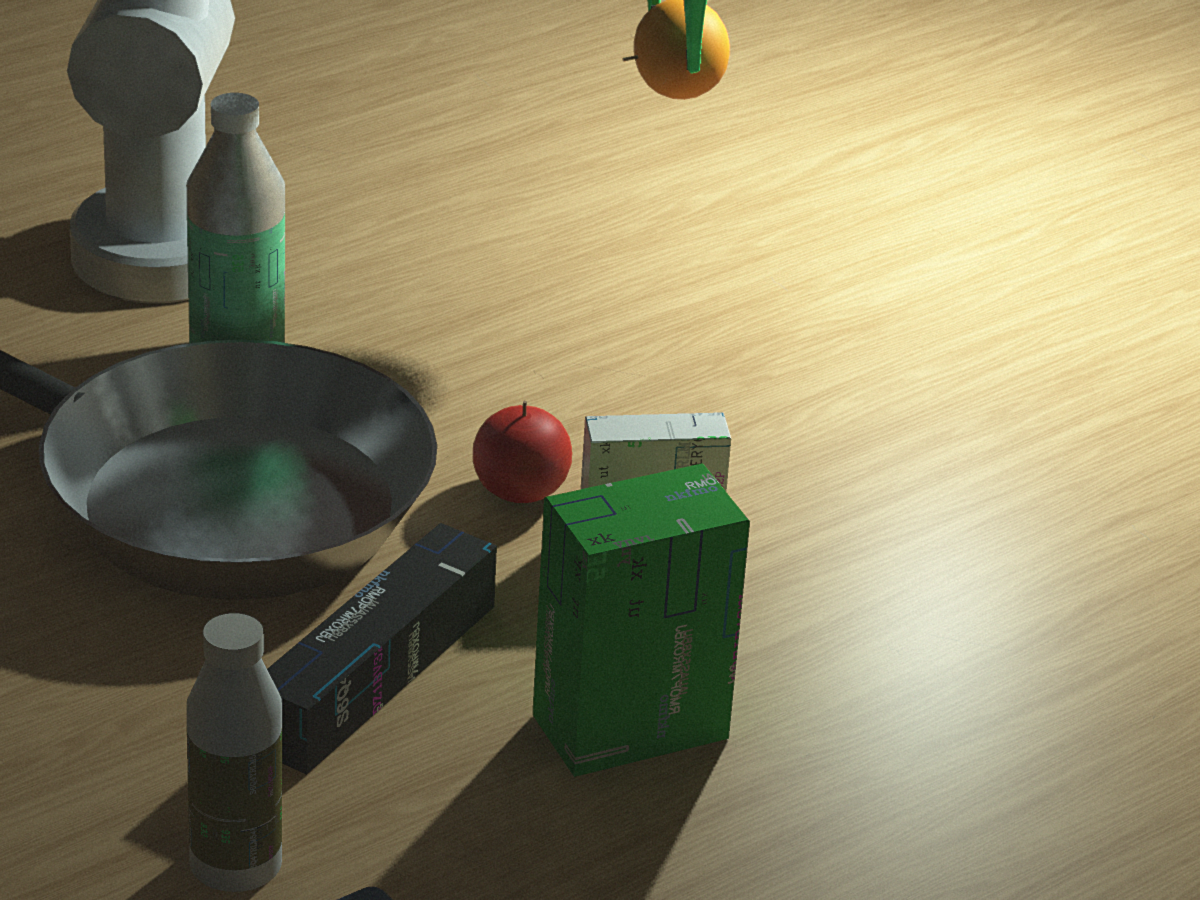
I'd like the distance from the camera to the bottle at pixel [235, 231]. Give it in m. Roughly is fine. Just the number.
2.0
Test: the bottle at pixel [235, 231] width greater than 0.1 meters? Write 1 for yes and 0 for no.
0
